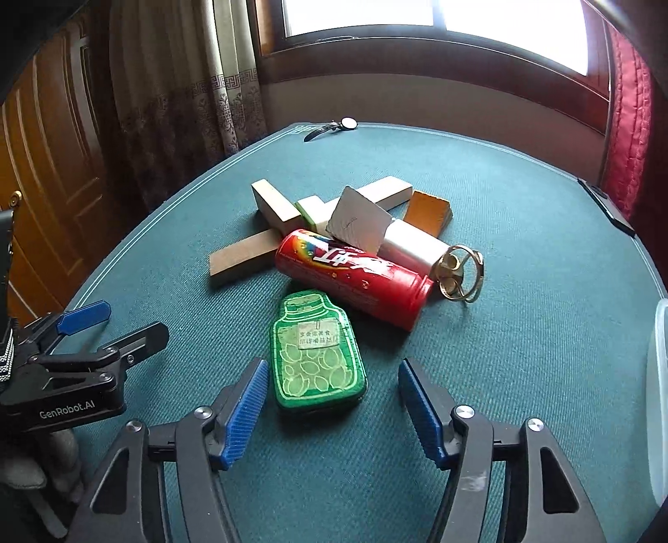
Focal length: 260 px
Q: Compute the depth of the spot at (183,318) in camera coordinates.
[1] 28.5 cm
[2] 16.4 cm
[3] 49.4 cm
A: 2
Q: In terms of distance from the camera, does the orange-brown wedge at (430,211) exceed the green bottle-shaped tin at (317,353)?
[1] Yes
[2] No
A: 1
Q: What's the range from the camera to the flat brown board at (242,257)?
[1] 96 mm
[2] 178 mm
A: 2
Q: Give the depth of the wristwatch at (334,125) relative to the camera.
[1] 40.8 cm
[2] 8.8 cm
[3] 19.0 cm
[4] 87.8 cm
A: 1
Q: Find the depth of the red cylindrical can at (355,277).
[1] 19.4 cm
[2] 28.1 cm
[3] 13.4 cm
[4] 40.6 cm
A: 3
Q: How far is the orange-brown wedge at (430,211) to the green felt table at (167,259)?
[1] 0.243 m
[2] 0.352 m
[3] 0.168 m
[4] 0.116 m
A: 1
